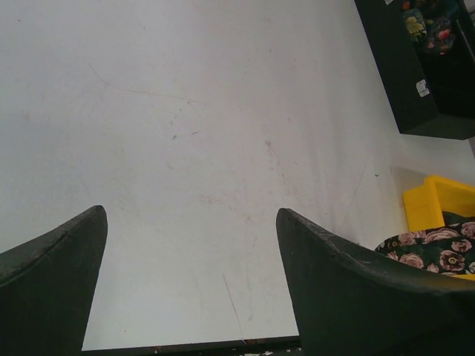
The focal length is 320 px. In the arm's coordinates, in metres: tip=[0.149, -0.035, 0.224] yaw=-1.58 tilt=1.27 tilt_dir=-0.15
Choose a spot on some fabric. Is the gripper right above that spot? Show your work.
Fabric: pixel (459, 248)
Where the gripper would land: (107, 261)
Gap right in the image ≈ 0.369 m
Gap up in the image ≈ 0.014 m
Image right, in the arm's axes = (cos(yaw), sin(yaw)) = (cos(-1.58), sin(-1.58)) = (-0.009, -1.000)
Image up, in the arm's axes = (-sin(yaw), cos(yaw)) = (1.000, -0.009)
Move = gap right * image right + gap up * image up = 0.369 * (-0.009, -1.000) + 0.014 * (1.000, -0.009) = (0.011, -0.369) m
Goal = tip + move = (0.149, -0.035) + (0.011, -0.369) = (0.160, -0.404) m
Distance to move = sqrt(0.011^2 + (-0.369)^2) = 0.369 m
Lined up (within 0.02 m)? 0.369 >= 0.02, so no
